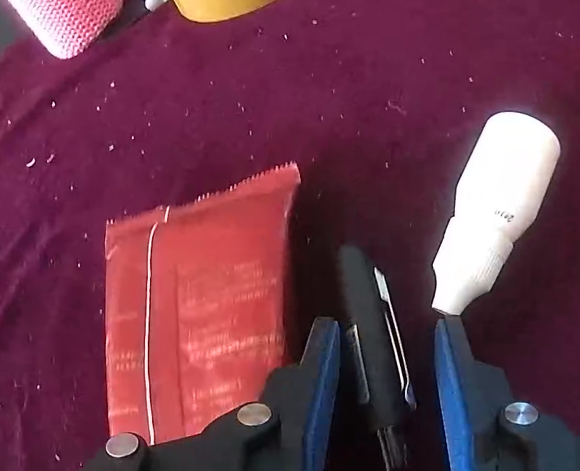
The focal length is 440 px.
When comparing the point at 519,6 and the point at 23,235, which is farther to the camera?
the point at 23,235

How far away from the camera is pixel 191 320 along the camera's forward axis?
12.8 centimetres

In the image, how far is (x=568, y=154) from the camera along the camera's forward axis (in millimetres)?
130

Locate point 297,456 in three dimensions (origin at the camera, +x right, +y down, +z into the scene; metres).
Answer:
(0.000, 0.041, 0.075)

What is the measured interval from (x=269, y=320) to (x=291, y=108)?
10.3 cm

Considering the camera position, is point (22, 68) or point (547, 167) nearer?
point (547, 167)

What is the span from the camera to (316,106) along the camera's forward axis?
0.181 metres

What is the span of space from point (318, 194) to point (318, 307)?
0.043 meters

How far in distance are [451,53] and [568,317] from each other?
0.123m

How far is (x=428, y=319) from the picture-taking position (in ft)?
0.412

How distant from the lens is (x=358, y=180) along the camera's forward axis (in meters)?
0.157

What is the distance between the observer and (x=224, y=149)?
0.188 m

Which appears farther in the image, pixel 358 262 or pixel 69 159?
pixel 69 159

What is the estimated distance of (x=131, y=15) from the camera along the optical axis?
0.965ft

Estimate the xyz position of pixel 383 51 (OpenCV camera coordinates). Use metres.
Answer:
(0.040, -0.084, 0.184)

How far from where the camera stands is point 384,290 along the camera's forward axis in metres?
0.130

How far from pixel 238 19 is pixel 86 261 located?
160mm

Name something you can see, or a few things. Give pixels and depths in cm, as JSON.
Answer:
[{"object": "white bottle", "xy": [498, 209], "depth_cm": 10.9}, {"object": "red packet", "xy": [198, 302], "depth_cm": 13.0}, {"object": "purple cloth", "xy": [451, 23], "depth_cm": 17.9}, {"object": "black pen", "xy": [370, 302], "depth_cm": 12.4}]
